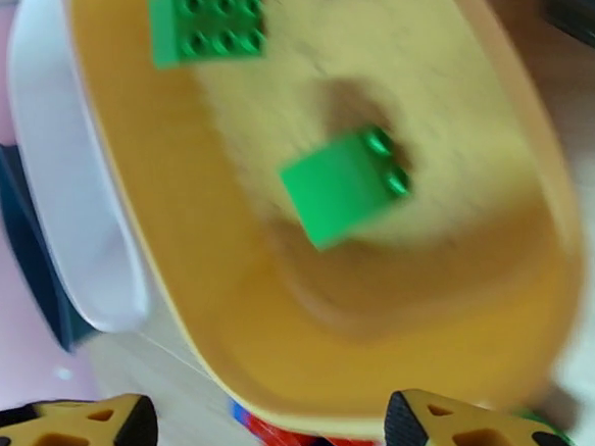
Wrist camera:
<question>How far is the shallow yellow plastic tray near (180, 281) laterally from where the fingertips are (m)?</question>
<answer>0.039 meters to the left, approximately.</answer>
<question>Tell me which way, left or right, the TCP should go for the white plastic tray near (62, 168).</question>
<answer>Should be left.</answer>
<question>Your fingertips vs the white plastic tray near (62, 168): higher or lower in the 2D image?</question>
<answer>In the 2D image, the fingertips appear lower than the white plastic tray near (62, 168).</answer>
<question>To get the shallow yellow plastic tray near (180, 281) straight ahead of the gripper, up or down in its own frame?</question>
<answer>Move down.</answer>
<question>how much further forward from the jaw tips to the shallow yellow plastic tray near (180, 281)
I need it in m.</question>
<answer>0.091 meters.</answer>
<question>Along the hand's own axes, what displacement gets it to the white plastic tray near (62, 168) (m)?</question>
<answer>Go 0.172 meters to the left, 0.042 meters down and 0.250 meters forward.</answer>
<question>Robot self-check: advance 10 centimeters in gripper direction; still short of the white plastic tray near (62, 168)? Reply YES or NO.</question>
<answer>YES</answer>
